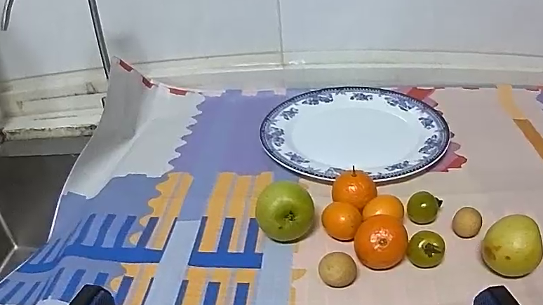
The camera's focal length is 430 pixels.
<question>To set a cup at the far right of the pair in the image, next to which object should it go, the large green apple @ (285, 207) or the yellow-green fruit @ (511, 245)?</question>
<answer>The yellow-green fruit</answer>
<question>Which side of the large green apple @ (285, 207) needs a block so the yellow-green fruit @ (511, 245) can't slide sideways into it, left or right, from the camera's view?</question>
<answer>Right</answer>
